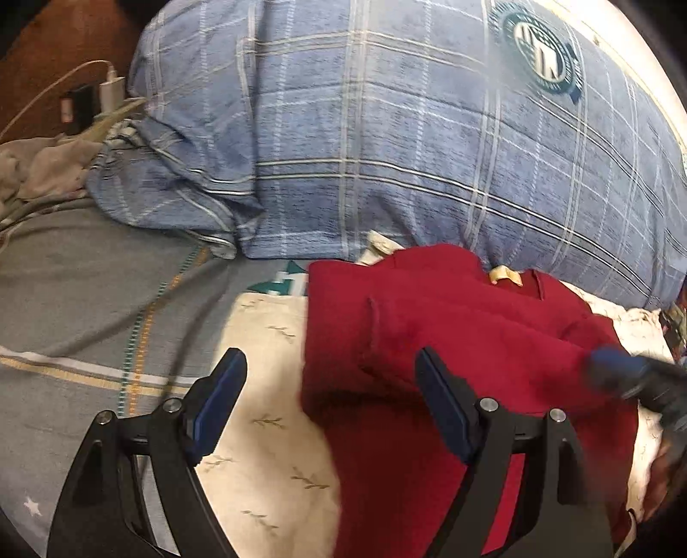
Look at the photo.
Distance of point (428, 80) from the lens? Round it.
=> About 8 inches from the camera.
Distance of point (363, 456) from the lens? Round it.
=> About 5 inches from the camera.
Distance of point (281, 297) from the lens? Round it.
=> About 10 inches from the camera.
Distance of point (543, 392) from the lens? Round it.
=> About 6 inches from the camera.
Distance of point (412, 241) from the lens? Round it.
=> About 11 inches from the camera.
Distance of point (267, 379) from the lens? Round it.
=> About 7 inches from the camera.
